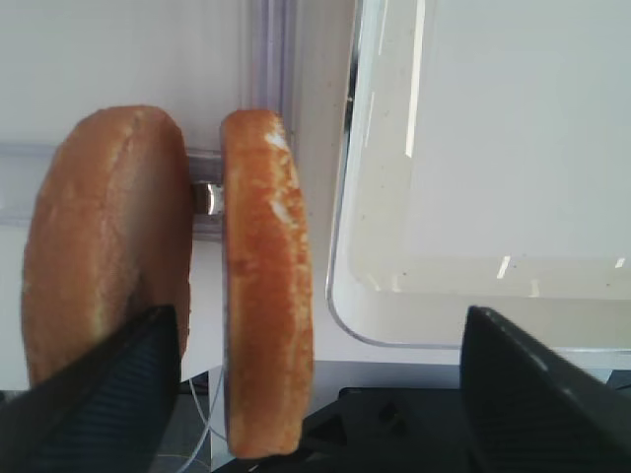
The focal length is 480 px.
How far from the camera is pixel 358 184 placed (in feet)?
0.63

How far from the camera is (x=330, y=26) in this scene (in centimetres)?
16.2

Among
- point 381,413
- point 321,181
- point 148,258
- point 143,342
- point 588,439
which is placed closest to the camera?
point 588,439

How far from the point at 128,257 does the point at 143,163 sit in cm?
2.5

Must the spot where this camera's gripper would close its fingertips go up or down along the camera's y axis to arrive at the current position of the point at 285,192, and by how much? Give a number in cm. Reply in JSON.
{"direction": "up", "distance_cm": 3.3}

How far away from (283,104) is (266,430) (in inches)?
4.32

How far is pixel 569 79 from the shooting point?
0.18 metres

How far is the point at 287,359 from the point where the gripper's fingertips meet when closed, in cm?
2.2

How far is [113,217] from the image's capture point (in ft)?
0.34

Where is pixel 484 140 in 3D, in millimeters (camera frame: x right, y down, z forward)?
(64, -28, 186)

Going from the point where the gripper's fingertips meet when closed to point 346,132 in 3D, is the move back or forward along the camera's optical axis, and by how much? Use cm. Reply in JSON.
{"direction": "forward", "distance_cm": 5.5}

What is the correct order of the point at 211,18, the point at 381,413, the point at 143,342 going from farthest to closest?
the point at 381,413 → the point at 211,18 → the point at 143,342

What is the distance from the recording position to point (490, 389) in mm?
99

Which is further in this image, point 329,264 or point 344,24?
point 329,264

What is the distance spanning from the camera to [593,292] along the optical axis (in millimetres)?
222

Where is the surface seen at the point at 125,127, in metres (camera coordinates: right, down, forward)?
(-0.046, -0.021, 0.116)

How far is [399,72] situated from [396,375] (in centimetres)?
43.7

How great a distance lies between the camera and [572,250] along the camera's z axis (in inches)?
8.29

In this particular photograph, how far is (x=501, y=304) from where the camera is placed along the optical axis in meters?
0.22

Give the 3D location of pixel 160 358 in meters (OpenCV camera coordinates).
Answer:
(-0.033, 0.030, 0.103)

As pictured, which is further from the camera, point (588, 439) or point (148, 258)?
point (148, 258)

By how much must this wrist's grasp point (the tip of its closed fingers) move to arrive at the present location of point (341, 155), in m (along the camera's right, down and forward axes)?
(0.008, -0.050, 0.061)

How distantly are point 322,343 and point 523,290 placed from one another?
96mm

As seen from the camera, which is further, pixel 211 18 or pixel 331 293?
pixel 331 293

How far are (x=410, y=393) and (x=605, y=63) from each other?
43.5 centimetres

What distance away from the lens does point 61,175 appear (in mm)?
103

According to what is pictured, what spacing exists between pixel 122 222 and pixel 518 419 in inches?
3.49
